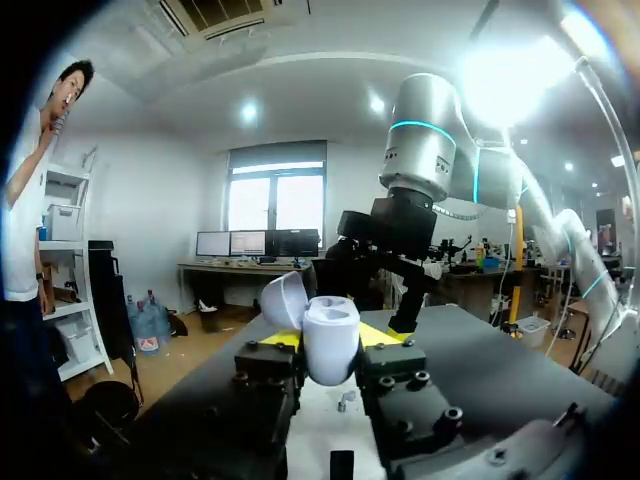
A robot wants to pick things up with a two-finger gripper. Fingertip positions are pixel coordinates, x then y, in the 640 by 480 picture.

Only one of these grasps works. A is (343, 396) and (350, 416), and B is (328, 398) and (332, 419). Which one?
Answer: A

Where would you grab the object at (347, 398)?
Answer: [[328, 396], [365, 416]]

